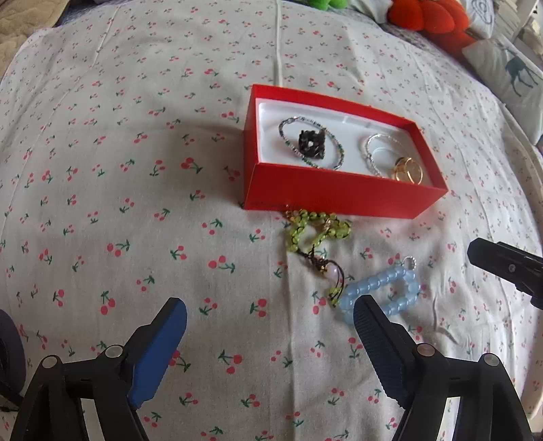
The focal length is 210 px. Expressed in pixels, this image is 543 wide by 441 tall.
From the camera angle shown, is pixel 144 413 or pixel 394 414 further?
pixel 394 414

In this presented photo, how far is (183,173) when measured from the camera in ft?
0.644

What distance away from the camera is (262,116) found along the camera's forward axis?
193 millimetres

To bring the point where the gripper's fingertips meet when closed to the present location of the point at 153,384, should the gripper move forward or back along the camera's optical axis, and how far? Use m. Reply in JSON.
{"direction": "back", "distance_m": 0.060}

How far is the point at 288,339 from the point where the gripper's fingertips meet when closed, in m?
0.054

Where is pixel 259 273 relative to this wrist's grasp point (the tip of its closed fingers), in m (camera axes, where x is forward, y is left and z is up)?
(0.050, 0.009, 0.002)

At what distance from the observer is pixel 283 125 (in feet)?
0.649

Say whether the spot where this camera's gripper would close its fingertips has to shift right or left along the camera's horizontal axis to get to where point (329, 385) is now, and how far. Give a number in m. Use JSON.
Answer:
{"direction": "right", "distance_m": 0.040}

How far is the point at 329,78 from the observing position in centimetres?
29.2

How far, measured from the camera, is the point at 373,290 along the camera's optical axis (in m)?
0.194

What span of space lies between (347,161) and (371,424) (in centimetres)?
21.6

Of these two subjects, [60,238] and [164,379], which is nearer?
[164,379]

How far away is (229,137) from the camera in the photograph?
226 millimetres

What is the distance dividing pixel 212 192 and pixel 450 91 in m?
0.545

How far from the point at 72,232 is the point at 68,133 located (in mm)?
130

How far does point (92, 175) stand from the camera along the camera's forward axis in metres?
0.181

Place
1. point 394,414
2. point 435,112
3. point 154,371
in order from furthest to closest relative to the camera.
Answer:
1. point 435,112
2. point 394,414
3. point 154,371

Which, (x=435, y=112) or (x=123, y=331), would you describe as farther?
(x=435, y=112)

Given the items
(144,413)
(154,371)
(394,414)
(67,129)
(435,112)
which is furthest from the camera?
(435,112)

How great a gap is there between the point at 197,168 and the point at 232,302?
11.4cm

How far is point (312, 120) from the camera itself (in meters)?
0.210

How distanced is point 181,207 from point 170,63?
0.734 ft

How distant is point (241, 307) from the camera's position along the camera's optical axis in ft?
0.549

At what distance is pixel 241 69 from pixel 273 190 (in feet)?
0.673

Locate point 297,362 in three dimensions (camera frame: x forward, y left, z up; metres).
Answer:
(0.154, -0.018, -0.092)

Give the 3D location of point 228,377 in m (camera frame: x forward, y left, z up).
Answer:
(0.141, 0.028, -0.098)

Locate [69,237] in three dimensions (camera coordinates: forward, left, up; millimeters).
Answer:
(157, 167, -7)
